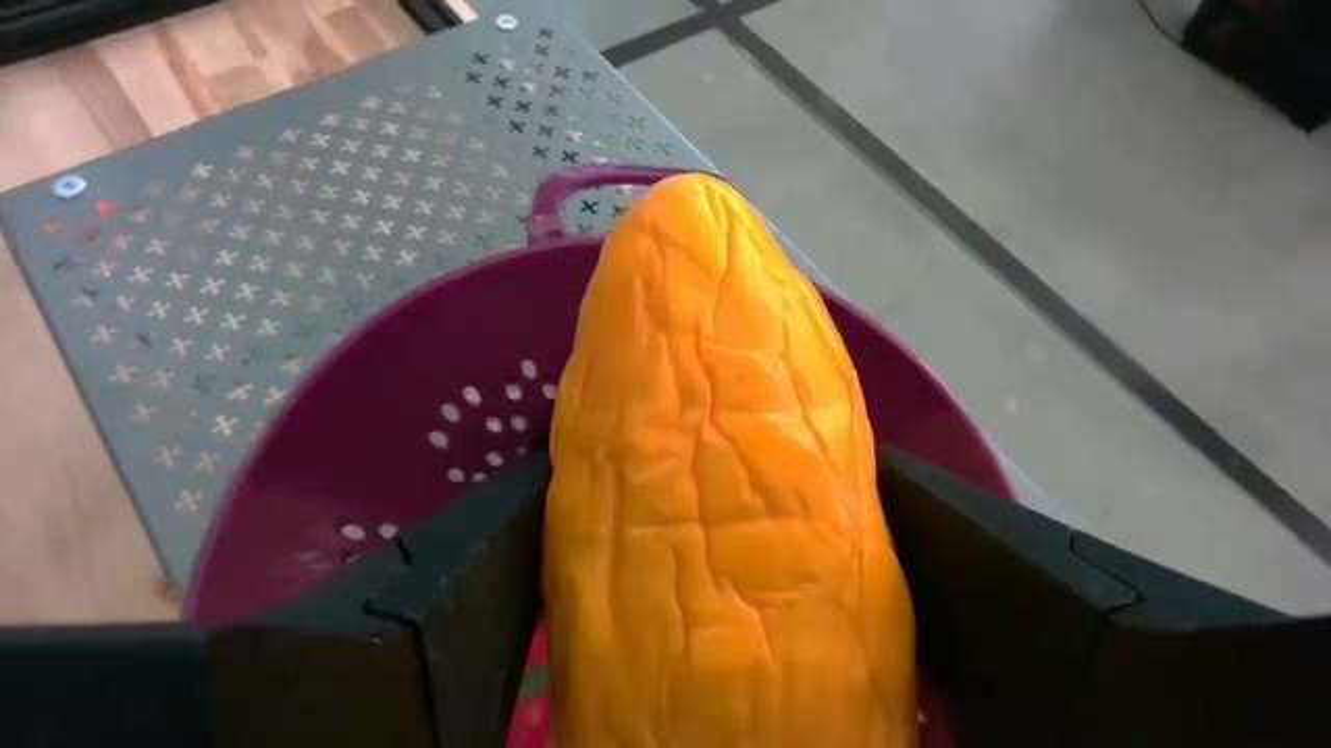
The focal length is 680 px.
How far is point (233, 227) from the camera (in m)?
0.226
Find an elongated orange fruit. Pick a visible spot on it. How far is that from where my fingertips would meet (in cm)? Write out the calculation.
Where the fingertips would meet: pixel (728, 486), depth ≈ 10.9 cm
Elongated orange fruit: pixel (733, 630), depth ≈ 7.5 cm
Ahead = object depth − fingertip depth = 7.5 − 10.9 = -3.4 cm
Right of the fingertips ≈ -0.3 cm
Down from the fingertips ≈ 1.0 cm
Straight-line distance = √(ahead² + right² + down²) = √((-3.4)² + (-0.3)² + 1.0²) = 3.6 cm
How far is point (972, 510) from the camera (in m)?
0.081
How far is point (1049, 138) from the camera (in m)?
1.758
